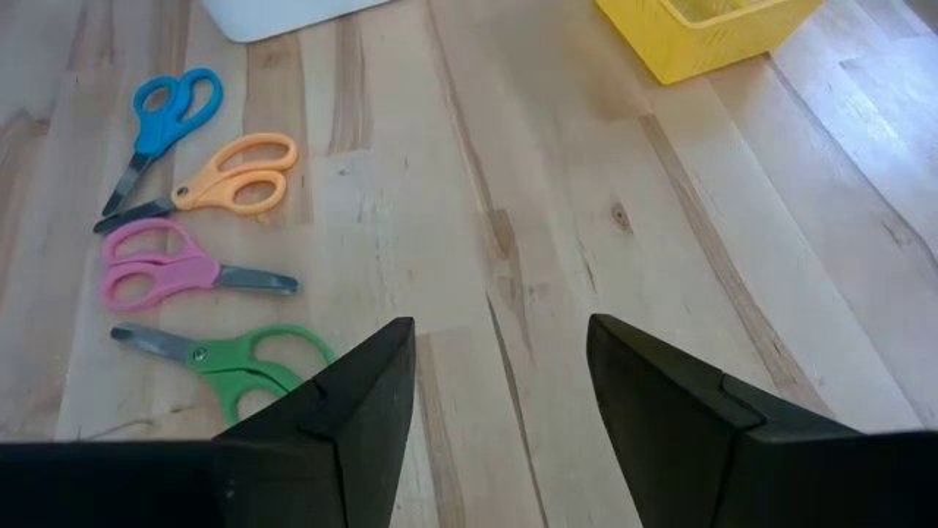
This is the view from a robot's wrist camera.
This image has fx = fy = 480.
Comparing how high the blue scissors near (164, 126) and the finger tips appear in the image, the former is higher.
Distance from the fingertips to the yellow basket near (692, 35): 0.243 metres.
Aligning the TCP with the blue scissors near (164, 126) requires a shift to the left.
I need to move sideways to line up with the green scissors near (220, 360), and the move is 0.134 metres left.
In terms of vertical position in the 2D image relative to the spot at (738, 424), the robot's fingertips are further up.
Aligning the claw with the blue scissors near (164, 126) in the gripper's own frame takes 0.209 metres left and 0.029 metres up.
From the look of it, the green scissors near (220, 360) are 0.237 metres from the camera.
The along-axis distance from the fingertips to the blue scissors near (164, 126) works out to 0.225 metres.
